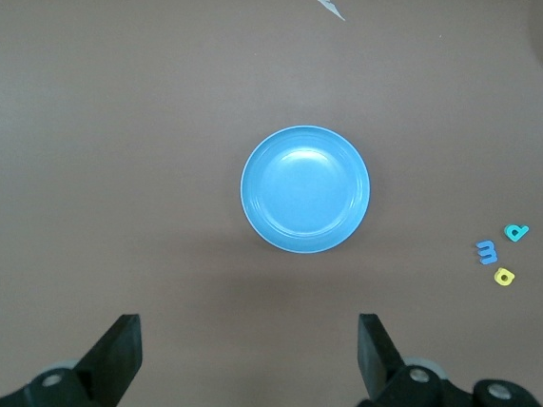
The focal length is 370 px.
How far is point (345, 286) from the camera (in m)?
0.60
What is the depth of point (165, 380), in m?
0.63
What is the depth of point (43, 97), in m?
0.60
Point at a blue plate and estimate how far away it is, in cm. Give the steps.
Position in the image: (305, 184)
Edges: (241, 189), (369, 189)
Size in the image = 369 - 241 = 128 px
True size: about 19.7 cm
Distance from the camera = focal length * true size / size in the image = 370 * 19.7 / 128 = 56.9 cm
